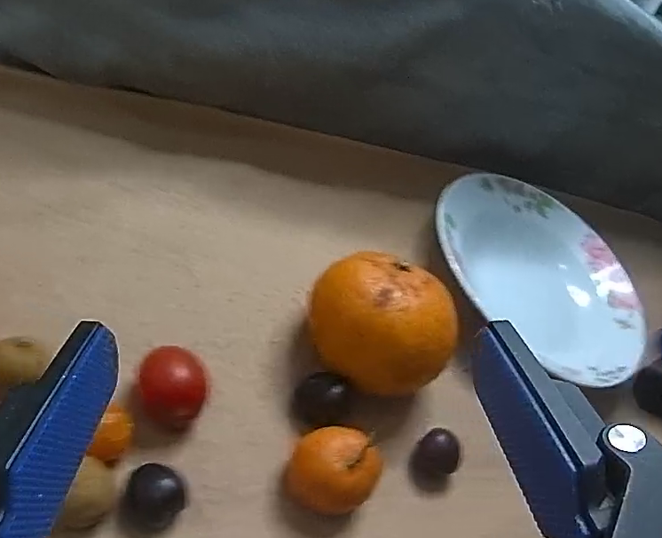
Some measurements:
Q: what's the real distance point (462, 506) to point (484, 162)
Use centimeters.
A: Around 26.2 cm, point to point.
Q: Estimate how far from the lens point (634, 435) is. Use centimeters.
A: It's about 8.0 cm away.
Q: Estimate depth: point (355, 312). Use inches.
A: 9.1 in or so.
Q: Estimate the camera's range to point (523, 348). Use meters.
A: It's about 0.109 m away.
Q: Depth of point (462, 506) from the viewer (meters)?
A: Point (462, 506) sits about 0.240 m away.
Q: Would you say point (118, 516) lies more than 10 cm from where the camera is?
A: yep
